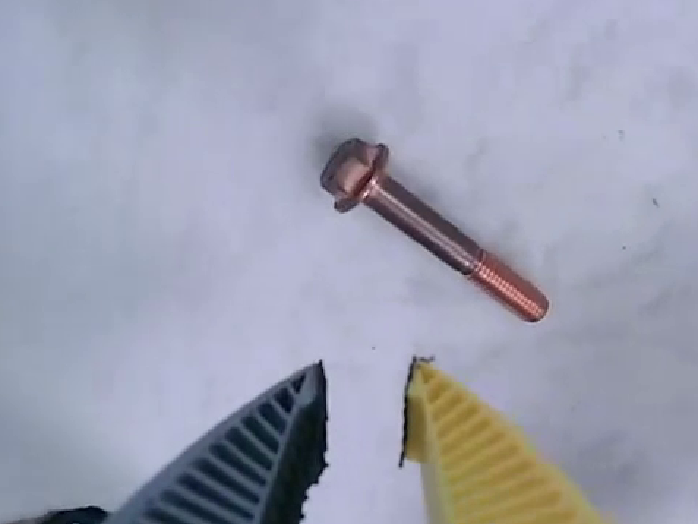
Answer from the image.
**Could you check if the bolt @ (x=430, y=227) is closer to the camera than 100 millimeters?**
No

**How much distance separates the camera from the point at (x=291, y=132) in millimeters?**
180

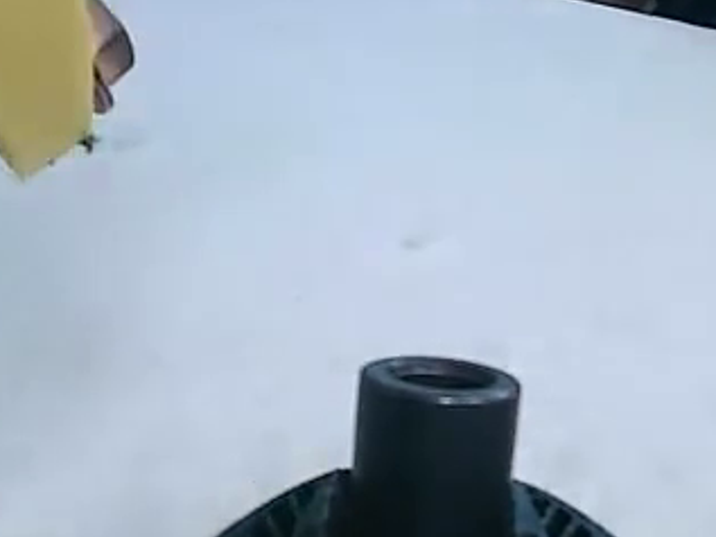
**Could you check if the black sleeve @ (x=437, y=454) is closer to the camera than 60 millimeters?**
No

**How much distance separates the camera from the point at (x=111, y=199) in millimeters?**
376

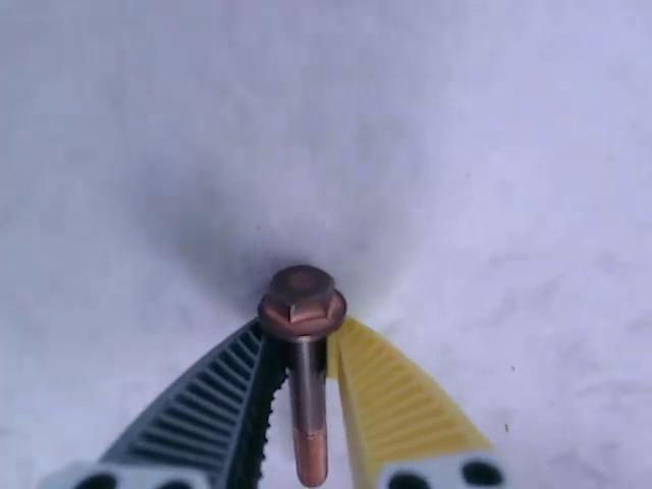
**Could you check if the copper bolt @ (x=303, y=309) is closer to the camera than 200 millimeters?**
Yes

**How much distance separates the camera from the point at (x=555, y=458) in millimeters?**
150

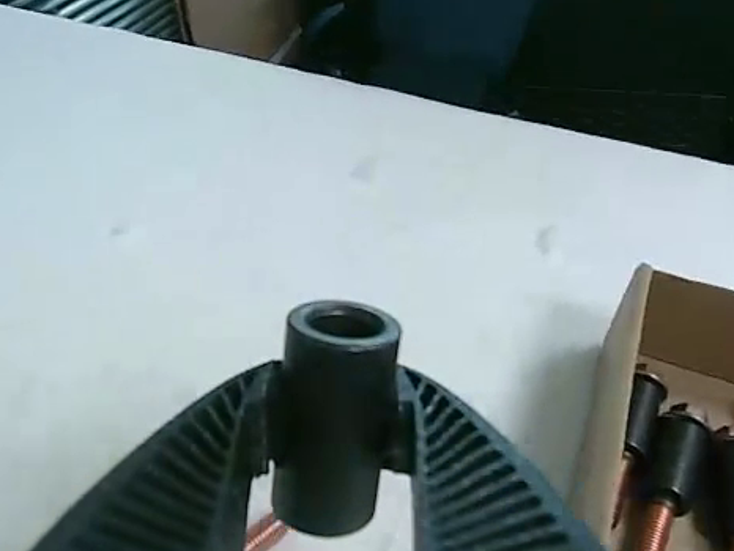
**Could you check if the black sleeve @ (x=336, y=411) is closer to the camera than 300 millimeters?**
Yes

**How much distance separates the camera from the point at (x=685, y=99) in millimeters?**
669

